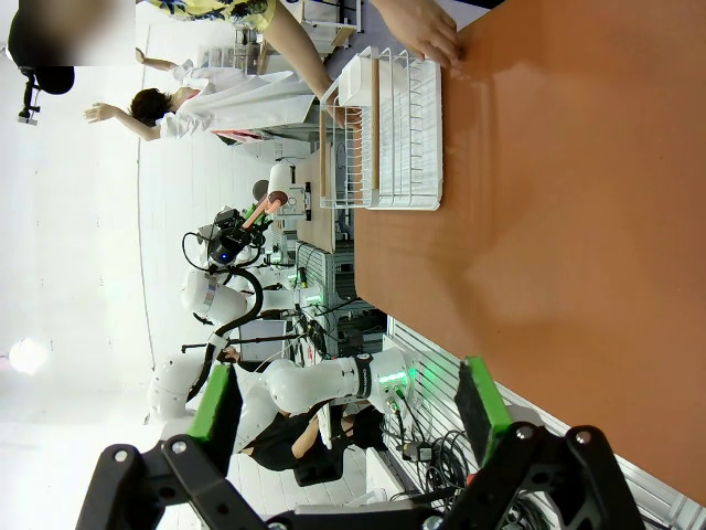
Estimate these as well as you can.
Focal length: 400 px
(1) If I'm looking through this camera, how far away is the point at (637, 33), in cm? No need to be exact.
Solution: approx. 30 centimeters
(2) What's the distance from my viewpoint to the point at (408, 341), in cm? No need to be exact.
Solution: approx. 110 centimeters
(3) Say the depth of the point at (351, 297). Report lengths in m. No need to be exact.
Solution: approx. 2.36 meters
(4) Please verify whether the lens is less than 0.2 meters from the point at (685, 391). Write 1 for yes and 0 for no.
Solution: 0
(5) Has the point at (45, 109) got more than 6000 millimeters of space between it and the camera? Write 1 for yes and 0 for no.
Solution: 0
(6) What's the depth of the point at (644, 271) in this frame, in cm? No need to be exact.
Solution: approx. 34 centimeters
